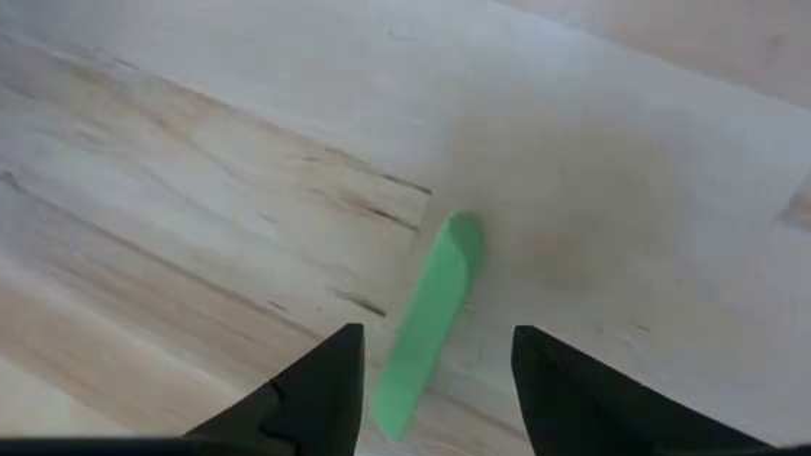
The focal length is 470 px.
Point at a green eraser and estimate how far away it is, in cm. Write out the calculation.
Location: (457, 251)
Edges: (405, 315), (449, 334)
Size in the image = √((449 - 405)² + (334 - 315)²) = 48 px
Physical size ≈ 1.3 cm
Distance from the camera = focal length × physical size / size in the image = 470 × 1.3 / 48 = 12.7 cm
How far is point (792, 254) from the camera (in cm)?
9.9
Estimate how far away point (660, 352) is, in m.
0.114
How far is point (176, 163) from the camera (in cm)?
13.9
